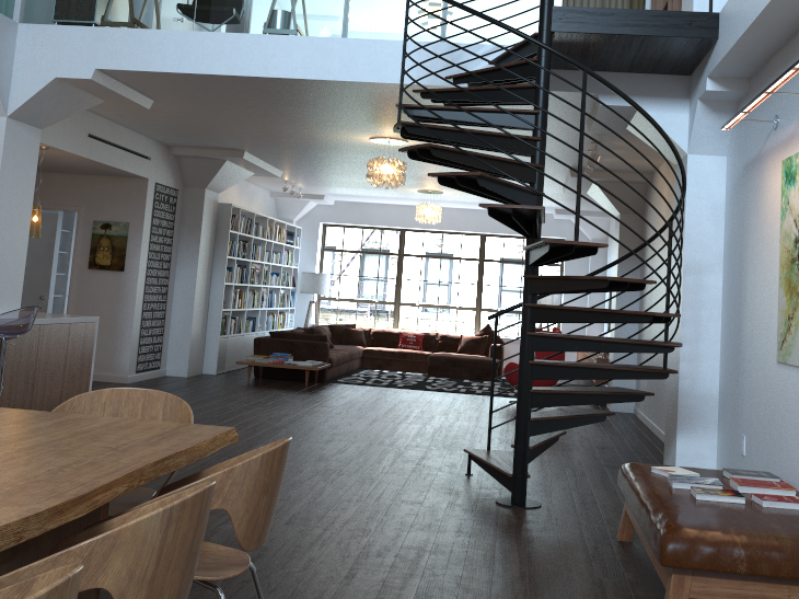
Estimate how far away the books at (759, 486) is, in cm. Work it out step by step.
Opposite edges: (729, 486), (796, 490)
Real size ≈ 33.3 cm
Apparent size = √((796 - 729)² + (490 - 486)²) = 67 px
Focal length ≈ 970 px
Depth = focal length · real size / apparent size = 970 · 33.3 / 67 = 482.1 cm
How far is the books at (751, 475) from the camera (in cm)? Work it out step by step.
Opposite edges: (722, 473), (777, 476)
Real size ≈ 29.2 cm
Apparent size = √((777 - 722)² + (476 - 473)²) = 55 px
Depth = focal length · real size / apparent size = 970 · 29.2 / 55 = 515.0 cm
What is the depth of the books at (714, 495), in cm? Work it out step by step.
Opposite edges: (690, 494), (745, 499)
Real size ≈ 25.7 cm
Apparent size = √((745 - 690)² + (499 - 494)²) = 55 px
Depth = focal length · real size / apparent size = 970 · 25.7 / 55 = 453.3 cm
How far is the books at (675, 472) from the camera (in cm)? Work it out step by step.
Opposite edges: (651, 471), (699, 473)
Real size ≈ 25.5 cm
Apparent size = √((699 - 651)² + (473 - 471)²) = 48 px
Depth = focal length · real size / apparent size = 970 · 25.5 / 48 = 515.3 cm
